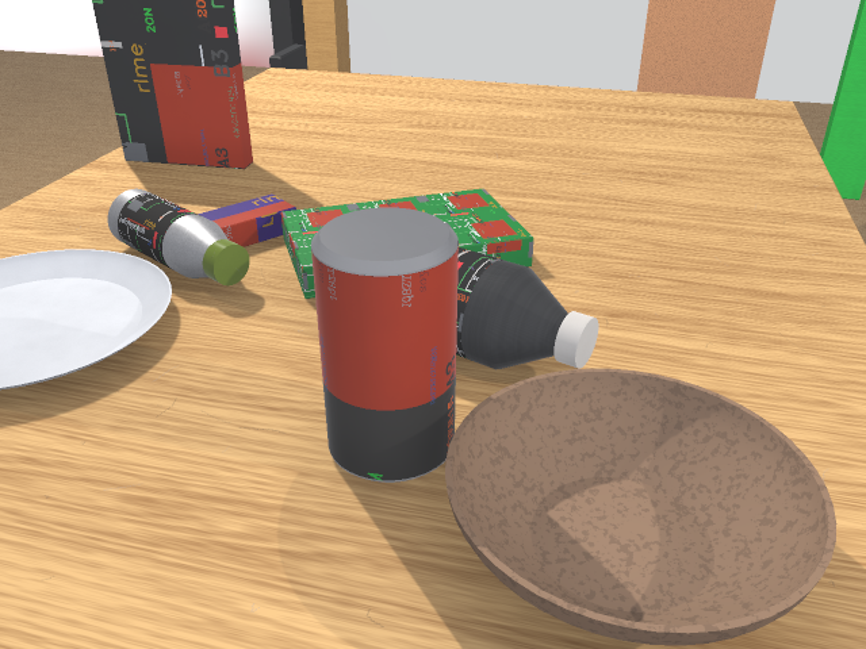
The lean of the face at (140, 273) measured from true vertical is 57°.
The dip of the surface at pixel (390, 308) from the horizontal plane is 90°.
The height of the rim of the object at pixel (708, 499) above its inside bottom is 3.8 cm.
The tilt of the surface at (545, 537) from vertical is 90°.
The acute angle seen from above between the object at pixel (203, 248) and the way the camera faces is 48°.
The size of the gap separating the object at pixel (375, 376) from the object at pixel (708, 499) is 1.5 cm.
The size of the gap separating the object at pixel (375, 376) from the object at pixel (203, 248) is 16.8 cm.
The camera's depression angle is 31°.
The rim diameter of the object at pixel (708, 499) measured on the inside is 15.2 cm.
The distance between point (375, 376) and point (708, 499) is 16.5 cm.
